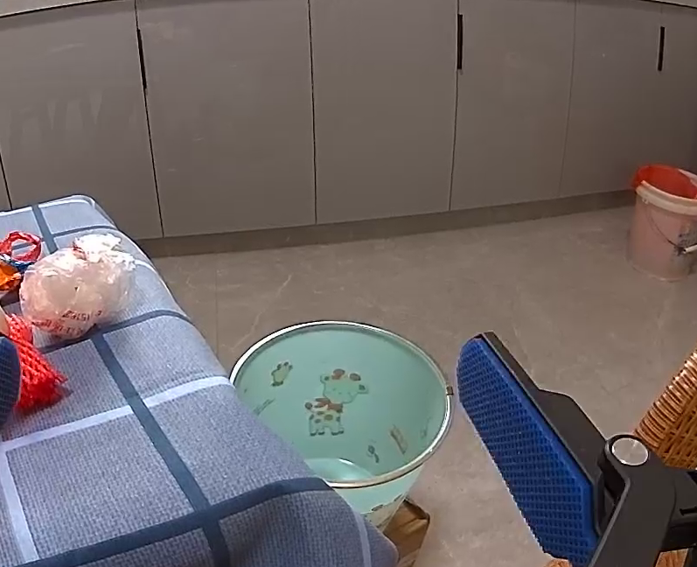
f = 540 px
The green basin near column 340, row 413 closer than the floor near column 541, row 312? Reply YES or NO. YES
Does the gap between the lens and the blue checked cloth near column 131, row 487 exceed 0.1 metres? Reply YES or NO. YES
How far does point column 218, row 291 lie from the point of view of this shot? Answer in a sentence. I'd estimate 1.4 metres.
Which lies at a shorter distance from the camera: point column 356, row 416 or point column 630, row 133? Answer in a sentence. Point column 356, row 416 is nearer the lens.
Is point column 661, row 286 at less than 3 metres from the camera? Reply YES or NO. YES
How far away does point column 375, row 75 sit from the point where this was shot? Answer in a sentence. I'd say 1.3 metres.
What's the distance to point column 446, row 31 from the camera position? Tell me briefly. 1.3 metres or so.
Kindly provide the distance between the green basin near column 340, row 413 and the blue checked cloth near column 131, row 487. Answer in a sentence. It comes to 0.4 metres.
